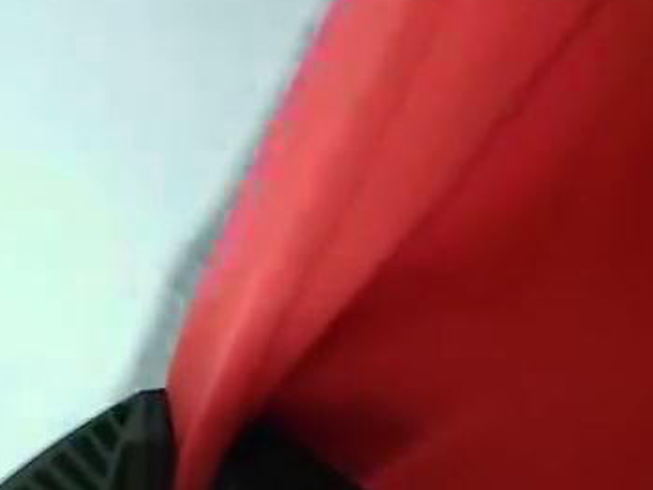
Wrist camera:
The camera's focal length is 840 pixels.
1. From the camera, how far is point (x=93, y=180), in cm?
About 36.1cm
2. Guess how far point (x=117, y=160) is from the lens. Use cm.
About 35.8cm
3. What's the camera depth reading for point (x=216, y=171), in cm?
About 34.9cm
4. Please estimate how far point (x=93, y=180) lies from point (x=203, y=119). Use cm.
About 5.8cm
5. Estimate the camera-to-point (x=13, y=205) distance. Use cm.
About 36.6cm
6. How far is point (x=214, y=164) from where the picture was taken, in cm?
About 34.8cm
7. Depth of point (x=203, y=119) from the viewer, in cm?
About 34.7cm
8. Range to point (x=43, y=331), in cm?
About 37.9cm
